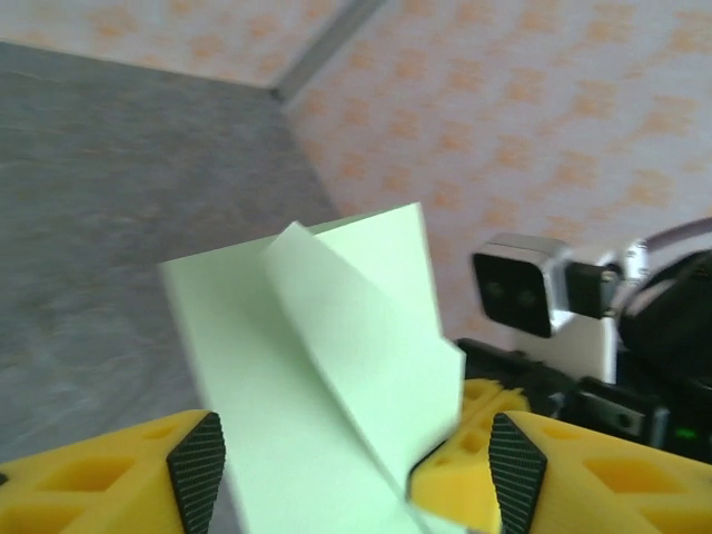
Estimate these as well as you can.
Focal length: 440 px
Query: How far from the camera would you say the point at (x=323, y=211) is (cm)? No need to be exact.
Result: Approximately 74cm.
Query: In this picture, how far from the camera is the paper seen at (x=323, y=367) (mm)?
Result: It's 132mm away.
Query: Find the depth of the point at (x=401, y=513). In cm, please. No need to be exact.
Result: Around 17cm.
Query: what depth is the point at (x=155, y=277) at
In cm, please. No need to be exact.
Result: Approximately 46cm.
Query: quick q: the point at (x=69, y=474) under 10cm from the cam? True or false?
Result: True
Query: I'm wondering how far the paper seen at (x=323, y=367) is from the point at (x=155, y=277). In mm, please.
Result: Around 381mm, point to point.
